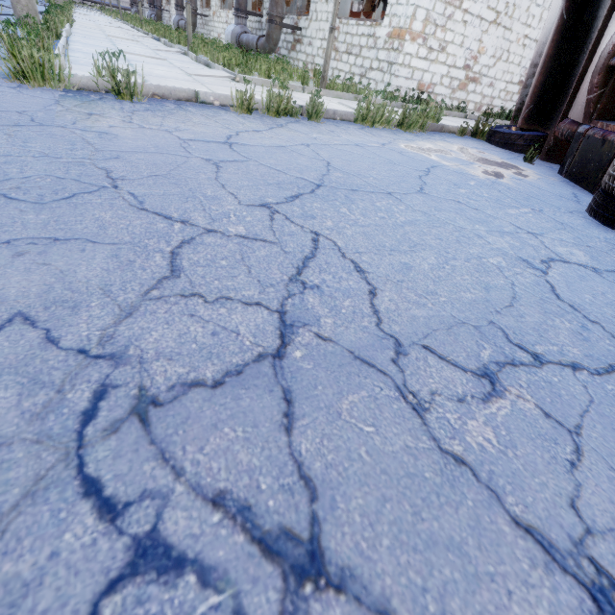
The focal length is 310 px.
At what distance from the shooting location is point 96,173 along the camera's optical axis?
1833 mm

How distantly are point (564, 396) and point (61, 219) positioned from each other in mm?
2169

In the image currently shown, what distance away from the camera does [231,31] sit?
14.4m

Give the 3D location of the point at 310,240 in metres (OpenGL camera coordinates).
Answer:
(0.02, 0.36, -1.66)

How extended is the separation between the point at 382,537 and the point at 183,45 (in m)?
18.4

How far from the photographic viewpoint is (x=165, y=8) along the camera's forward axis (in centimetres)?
3030

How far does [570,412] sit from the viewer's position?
104cm

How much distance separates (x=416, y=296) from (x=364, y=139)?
358 centimetres

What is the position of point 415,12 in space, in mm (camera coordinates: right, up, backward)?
(2815, 7670, -8008)

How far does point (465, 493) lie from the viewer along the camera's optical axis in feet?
2.53

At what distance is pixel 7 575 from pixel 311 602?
0.53 metres

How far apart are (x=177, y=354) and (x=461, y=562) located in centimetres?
88

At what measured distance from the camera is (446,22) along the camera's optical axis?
8539 mm

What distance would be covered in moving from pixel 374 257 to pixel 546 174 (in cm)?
479

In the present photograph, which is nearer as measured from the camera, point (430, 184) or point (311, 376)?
point (311, 376)

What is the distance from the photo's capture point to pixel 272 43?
1223 cm

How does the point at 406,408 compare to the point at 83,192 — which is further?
the point at 83,192

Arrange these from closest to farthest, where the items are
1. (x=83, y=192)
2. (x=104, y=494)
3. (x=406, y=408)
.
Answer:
1. (x=104, y=494)
2. (x=406, y=408)
3. (x=83, y=192)

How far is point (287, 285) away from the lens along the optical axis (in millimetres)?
1310

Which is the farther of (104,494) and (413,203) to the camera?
(413,203)

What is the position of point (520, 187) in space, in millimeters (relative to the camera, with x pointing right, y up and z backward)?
(2505, 1408, -3619)

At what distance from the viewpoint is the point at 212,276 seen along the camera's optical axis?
4.16 feet

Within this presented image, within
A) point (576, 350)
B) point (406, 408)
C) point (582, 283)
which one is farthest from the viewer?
point (582, 283)
